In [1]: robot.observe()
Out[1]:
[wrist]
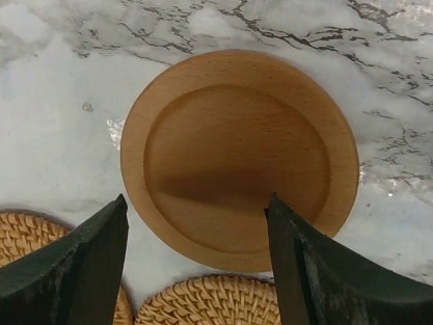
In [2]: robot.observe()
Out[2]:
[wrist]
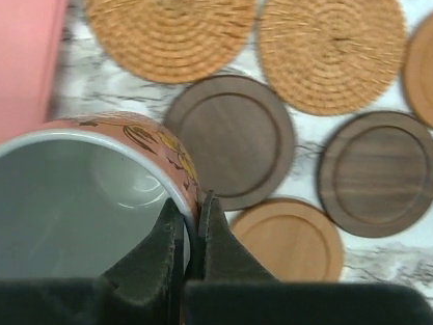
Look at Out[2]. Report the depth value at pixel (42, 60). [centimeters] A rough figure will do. roughly 25 centimeters
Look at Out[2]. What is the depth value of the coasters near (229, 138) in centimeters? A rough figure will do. roughly 27 centimeters
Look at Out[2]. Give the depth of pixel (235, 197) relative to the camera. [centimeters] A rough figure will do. roughly 27 centimeters
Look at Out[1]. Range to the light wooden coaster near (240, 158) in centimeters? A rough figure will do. roughly 15 centimeters
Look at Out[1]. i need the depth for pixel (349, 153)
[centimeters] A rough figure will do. roughly 14 centimeters
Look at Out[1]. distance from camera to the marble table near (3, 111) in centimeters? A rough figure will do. roughly 17 centimeters
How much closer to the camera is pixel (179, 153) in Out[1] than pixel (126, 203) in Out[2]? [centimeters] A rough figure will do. 5 centimeters
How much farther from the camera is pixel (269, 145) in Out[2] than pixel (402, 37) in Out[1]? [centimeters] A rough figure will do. 14 centimeters
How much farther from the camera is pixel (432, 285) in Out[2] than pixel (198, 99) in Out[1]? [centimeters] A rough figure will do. 16 centimeters
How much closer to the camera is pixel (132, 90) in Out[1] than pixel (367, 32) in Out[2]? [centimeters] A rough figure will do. 11 centimeters
